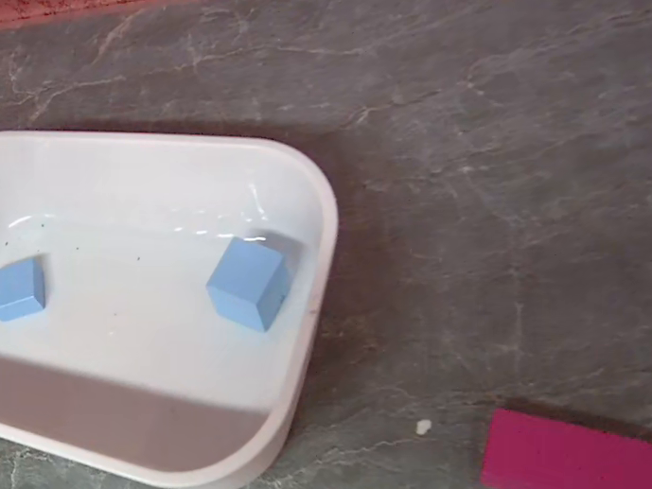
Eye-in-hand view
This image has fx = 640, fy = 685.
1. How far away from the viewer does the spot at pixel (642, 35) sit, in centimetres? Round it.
Roughly 42cm from the viewpoint.
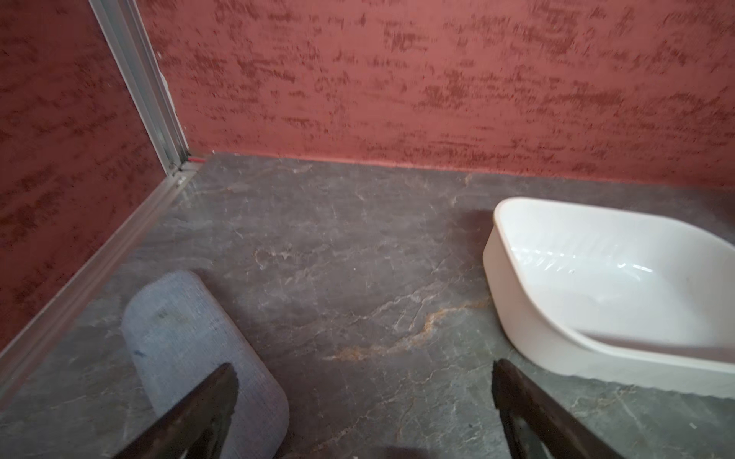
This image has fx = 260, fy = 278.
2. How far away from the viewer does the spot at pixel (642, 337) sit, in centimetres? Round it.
Roughly 25cm from the viewpoint.
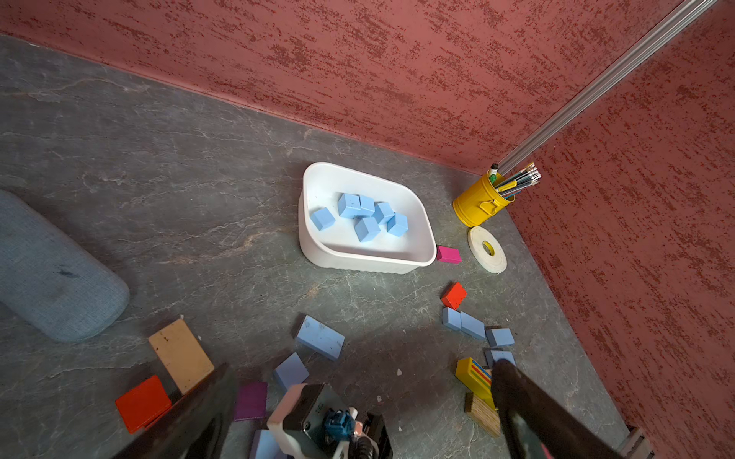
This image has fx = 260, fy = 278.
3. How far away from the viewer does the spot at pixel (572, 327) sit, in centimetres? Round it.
Roughly 73cm from the viewpoint.
